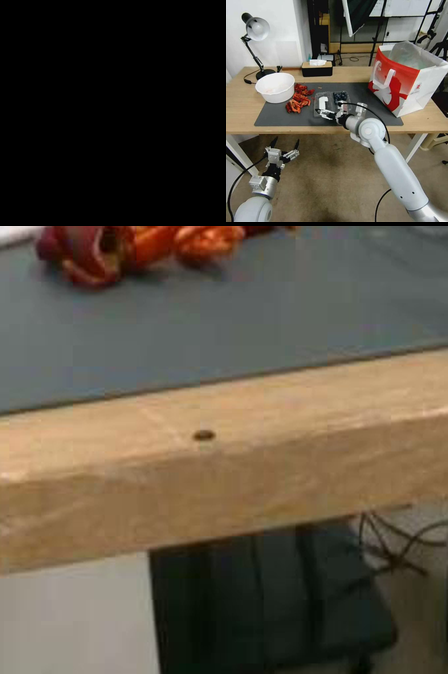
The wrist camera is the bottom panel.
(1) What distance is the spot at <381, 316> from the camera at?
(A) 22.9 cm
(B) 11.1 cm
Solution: (A)
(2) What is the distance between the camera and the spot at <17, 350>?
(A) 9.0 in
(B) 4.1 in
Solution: (A)
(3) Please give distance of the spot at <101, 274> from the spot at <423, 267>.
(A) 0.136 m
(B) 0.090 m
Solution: (A)
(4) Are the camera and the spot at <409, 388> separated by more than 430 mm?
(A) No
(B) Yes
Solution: (A)
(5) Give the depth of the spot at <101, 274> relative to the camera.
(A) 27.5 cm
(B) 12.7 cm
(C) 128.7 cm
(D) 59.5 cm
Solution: (A)
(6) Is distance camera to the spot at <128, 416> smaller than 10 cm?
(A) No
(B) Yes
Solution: (A)
